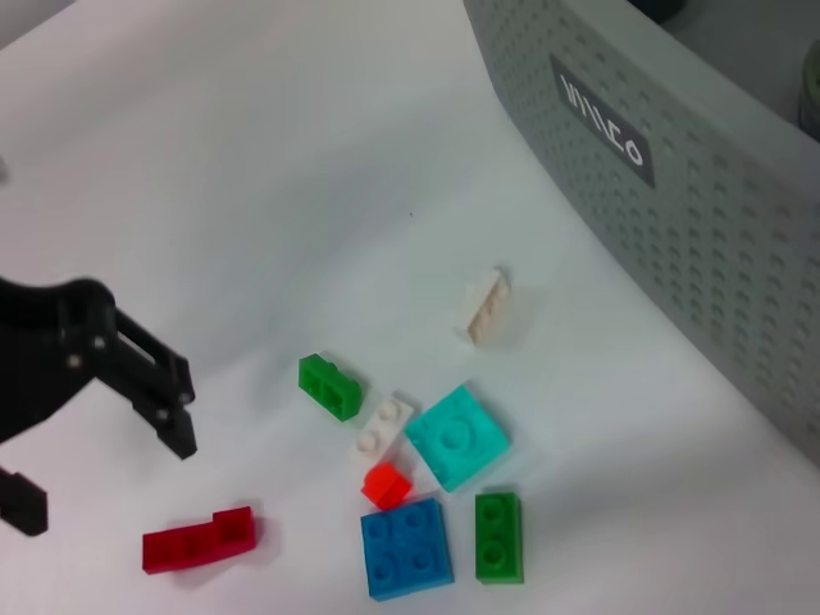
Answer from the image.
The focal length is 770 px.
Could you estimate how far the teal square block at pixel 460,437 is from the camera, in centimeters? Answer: From the viewpoint of this photo, the teal square block at pixel 460,437 is 31cm away.
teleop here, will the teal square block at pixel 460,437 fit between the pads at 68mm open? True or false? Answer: true
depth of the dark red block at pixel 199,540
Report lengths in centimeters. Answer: From the viewpoint of this photo, the dark red block at pixel 199,540 is 33cm away.
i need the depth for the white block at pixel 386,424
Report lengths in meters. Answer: The z-distance from the camera to the white block at pixel 386,424 is 0.32m.
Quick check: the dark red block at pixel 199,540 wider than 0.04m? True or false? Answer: false
